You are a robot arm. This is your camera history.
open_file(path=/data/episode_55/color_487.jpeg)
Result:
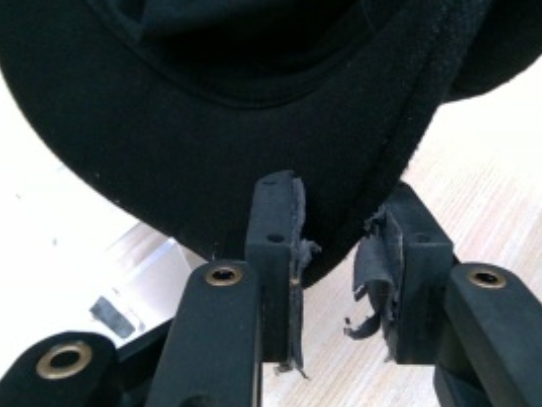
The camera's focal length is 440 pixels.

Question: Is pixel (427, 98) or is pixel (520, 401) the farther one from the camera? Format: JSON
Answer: {"result": "pixel (427, 98)"}

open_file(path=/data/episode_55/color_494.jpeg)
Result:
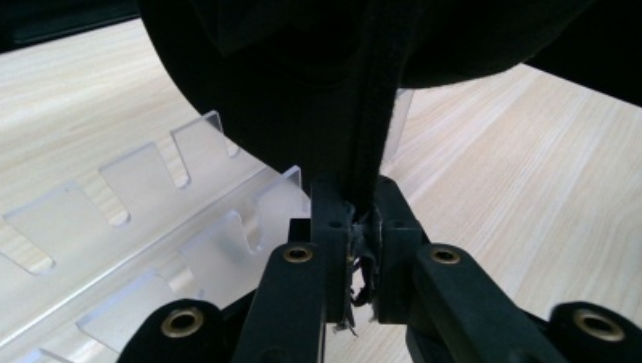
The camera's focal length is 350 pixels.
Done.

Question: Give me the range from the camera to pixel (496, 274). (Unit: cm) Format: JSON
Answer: {"result_cm": 21.6}

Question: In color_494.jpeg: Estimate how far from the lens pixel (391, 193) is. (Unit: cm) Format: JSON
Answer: {"result_cm": 9.8}

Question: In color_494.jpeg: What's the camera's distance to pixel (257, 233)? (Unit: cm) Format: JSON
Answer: {"result_cm": 17.7}

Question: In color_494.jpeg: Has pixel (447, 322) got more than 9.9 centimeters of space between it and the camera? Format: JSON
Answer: {"result": false}

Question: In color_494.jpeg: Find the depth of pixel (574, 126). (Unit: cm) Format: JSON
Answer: {"result_cm": 33.5}

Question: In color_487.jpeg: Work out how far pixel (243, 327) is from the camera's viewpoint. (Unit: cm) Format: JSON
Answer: {"result_cm": 6.2}

